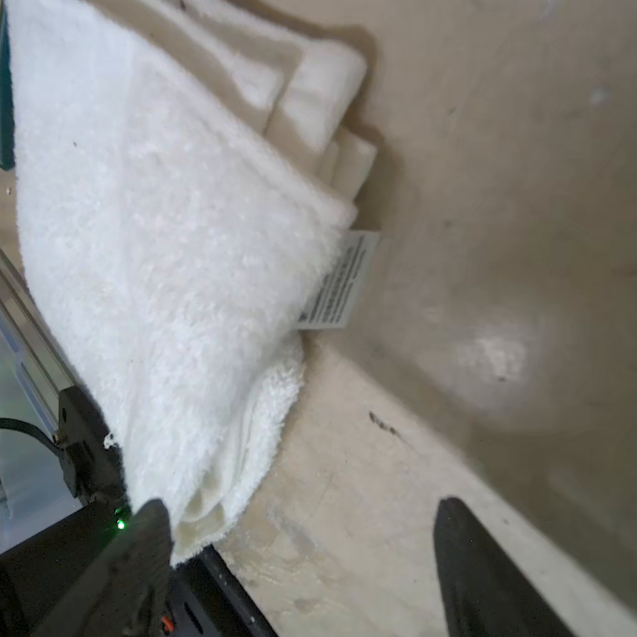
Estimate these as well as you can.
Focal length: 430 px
- How distant is the towel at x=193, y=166 from the gripper fingertips?
- 8.4cm
- Report the horizontal and vertical correction that brings the gripper in line with the care label.
- 0.8cm right and 2.6cm up
- What's the camera depth reading for the care label?
- 12.1cm
